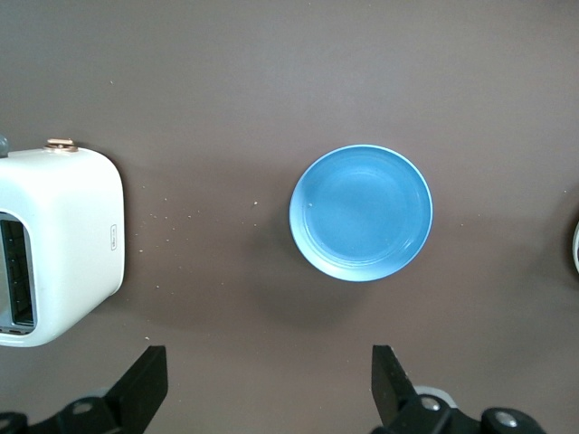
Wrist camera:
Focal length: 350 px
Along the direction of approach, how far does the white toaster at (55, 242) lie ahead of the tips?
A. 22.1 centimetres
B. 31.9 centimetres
A.

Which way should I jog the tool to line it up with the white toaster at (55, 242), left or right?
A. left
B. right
A.

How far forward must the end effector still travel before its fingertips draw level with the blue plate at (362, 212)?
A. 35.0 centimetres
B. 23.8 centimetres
A.

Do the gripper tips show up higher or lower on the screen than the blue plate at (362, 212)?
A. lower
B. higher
A.

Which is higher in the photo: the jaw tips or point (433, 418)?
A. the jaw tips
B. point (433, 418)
A.

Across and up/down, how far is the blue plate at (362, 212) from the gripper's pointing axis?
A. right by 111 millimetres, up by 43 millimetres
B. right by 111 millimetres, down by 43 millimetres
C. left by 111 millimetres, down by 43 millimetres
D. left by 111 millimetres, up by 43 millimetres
A.

